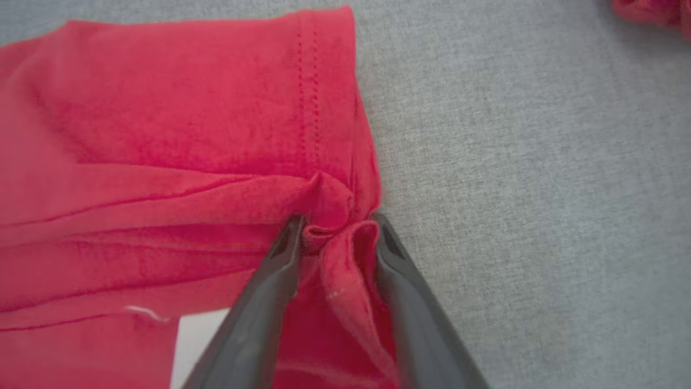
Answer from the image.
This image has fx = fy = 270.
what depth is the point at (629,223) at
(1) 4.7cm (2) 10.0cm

2

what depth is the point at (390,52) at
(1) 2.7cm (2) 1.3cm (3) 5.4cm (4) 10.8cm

4

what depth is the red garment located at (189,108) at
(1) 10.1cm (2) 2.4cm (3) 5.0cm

1

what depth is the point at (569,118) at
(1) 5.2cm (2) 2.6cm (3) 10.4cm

3

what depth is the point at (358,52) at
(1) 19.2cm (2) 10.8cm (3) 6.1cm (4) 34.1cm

2

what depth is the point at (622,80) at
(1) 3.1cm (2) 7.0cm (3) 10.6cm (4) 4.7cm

3

